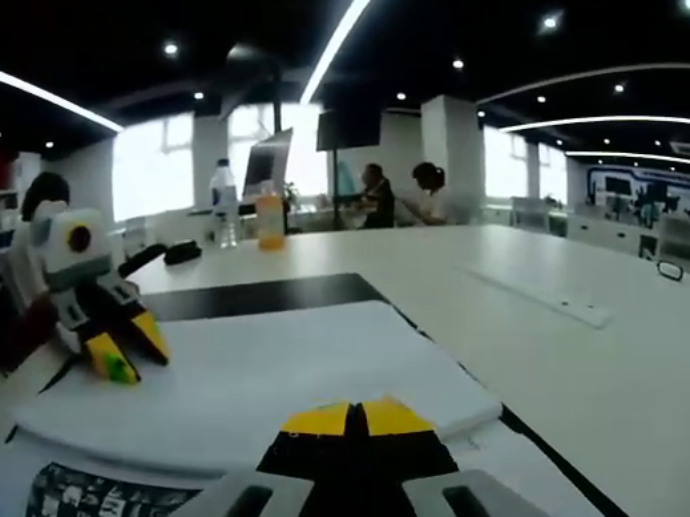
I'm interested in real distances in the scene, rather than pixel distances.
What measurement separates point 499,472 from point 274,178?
962 millimetres

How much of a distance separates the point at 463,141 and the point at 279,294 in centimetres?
454.9

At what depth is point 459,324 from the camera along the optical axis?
0.737 ft

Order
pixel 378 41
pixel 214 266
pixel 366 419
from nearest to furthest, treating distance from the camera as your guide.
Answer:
1. pixel 366 419
2. pixel 214 266
3. pixel 378 41

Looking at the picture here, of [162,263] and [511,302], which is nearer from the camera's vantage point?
[511,302]

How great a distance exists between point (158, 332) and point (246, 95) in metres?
1.027

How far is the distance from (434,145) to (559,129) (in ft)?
10.449

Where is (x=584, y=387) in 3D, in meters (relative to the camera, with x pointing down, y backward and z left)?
(0.079, -0.114, -0.149)

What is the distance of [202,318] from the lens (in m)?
0.253

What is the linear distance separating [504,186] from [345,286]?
5.321 meters

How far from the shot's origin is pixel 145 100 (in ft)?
9.620

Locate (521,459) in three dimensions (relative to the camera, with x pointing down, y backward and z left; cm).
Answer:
(8.5, -7.9, -7.5)

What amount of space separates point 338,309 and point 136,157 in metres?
4.944

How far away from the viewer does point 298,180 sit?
410.9 cm

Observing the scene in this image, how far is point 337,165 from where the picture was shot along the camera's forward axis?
193.4 cm

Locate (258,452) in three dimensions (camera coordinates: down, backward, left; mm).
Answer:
(85, -99, 39)

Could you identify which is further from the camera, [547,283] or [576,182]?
[576,182]

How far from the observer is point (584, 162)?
4.569 m

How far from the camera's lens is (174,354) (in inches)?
7.15

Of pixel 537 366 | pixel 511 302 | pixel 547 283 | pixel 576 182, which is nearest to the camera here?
pixel 537 366

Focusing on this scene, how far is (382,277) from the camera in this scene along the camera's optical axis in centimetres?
37.6

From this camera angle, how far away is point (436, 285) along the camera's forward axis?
334 mm

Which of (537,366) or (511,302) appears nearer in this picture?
(537,366)
